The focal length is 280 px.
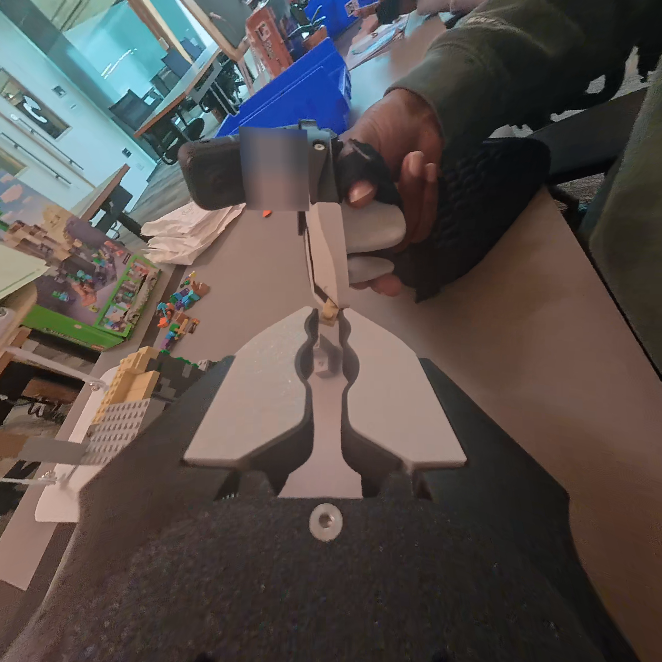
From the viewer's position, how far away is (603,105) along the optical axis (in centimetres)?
31.0

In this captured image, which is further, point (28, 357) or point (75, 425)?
point (75, 425)

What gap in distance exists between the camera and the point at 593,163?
287mm

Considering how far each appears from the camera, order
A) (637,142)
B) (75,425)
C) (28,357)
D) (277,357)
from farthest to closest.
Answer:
(75,425) > (28,357) > (637,142) > (277,357)

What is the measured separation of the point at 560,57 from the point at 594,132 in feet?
0.498

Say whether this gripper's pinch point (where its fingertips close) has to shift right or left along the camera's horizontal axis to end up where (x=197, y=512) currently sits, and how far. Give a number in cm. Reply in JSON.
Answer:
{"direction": "left", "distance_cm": 2.3}

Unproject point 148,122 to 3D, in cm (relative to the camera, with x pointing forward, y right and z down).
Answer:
(259.2, -170.4, -194.2)

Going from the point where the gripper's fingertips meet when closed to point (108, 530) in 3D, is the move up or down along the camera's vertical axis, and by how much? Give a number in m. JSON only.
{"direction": "down", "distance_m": 0.045}

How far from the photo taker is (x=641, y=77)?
0.657 meters

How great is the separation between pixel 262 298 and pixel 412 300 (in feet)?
0.691

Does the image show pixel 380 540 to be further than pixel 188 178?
No

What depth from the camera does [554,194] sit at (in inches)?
12.95

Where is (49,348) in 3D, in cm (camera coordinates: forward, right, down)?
(233.0, -236.5, 14.9)

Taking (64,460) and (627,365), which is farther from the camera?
(64,460)

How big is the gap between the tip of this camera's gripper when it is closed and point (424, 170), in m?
0.121

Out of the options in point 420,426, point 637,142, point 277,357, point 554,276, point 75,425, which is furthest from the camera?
point 75,425

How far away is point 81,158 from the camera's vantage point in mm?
4297

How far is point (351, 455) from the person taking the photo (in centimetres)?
7.3

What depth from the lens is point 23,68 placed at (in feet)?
12.791

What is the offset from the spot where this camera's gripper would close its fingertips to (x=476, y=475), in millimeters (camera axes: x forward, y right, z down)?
(-83, 33, 41)

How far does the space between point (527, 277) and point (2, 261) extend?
0.590 m

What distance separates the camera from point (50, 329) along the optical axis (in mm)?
491

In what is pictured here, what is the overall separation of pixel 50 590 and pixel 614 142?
76.1 cm

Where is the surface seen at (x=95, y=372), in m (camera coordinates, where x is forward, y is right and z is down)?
(0.533, -0.453, 0.080)

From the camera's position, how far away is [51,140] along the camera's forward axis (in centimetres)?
400.9

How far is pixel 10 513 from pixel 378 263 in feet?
9.656

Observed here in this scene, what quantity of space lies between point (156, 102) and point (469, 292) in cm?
683.6
